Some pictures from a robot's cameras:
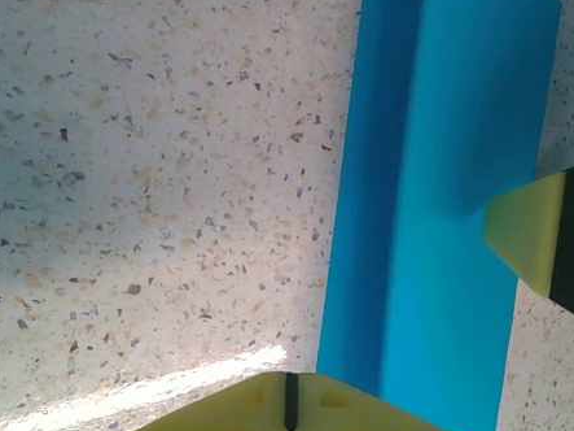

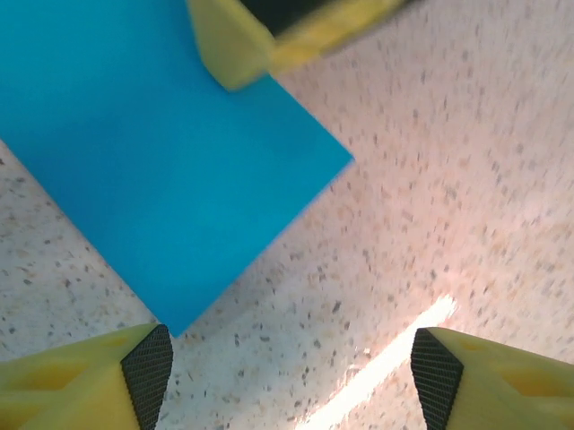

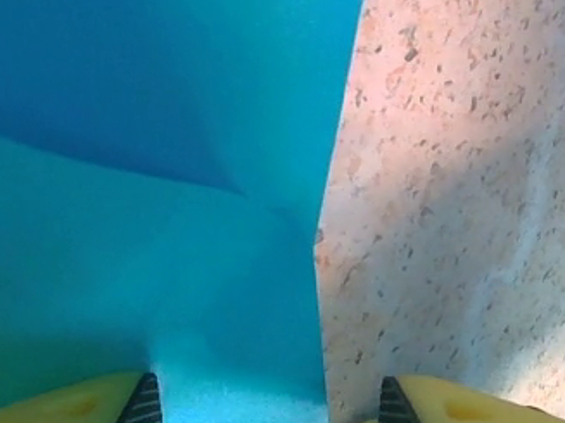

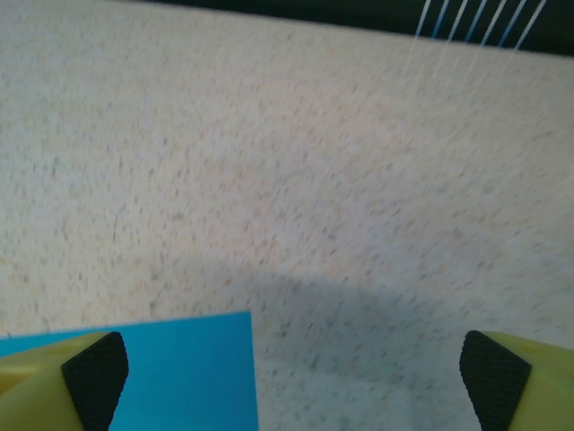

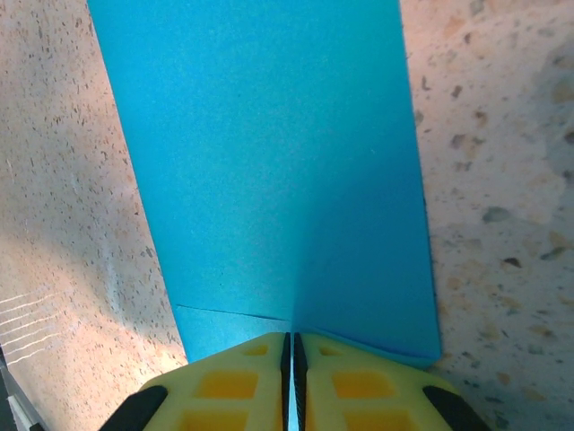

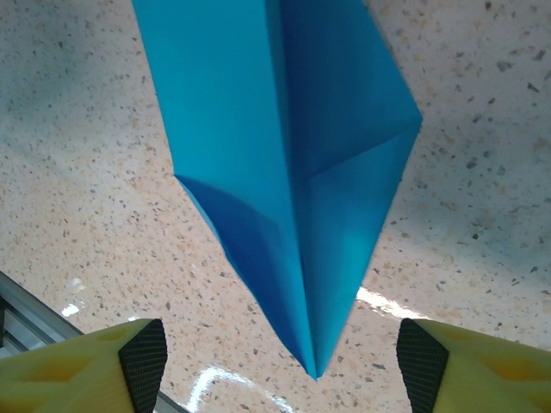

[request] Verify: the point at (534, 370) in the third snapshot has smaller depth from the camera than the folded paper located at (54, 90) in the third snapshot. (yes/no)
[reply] no
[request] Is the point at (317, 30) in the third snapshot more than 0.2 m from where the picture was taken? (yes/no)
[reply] no
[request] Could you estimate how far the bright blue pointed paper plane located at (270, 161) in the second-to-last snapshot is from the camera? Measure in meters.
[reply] 0.086 m
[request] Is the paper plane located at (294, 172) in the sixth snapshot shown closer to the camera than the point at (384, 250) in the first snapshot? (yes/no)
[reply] yes
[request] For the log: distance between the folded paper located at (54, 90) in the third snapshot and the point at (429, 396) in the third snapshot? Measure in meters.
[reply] 0.057 m
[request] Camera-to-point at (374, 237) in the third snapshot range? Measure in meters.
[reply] 0.132 m
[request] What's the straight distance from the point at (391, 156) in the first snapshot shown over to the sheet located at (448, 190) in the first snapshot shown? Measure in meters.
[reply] 0.024 m
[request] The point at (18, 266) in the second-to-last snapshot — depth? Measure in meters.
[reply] 0.314 m
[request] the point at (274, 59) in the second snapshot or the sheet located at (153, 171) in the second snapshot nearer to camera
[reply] the point at (274, 59) in the second snapshot
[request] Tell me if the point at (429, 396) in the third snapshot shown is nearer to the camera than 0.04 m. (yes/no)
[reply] no
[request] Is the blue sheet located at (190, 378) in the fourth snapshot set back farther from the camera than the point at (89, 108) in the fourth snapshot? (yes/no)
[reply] no
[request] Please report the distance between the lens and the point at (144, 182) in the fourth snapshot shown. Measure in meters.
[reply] 0.246 m
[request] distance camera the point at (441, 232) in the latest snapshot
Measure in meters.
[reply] 0.133 m
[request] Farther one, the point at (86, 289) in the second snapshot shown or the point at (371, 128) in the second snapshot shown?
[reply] the point at (371, 128) in the second snapshot shown
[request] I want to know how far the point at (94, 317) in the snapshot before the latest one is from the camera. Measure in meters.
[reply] 0.205 m
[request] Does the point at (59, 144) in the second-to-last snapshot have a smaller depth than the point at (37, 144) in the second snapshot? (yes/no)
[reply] no
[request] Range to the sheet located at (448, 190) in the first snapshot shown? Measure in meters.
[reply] 0.182 m
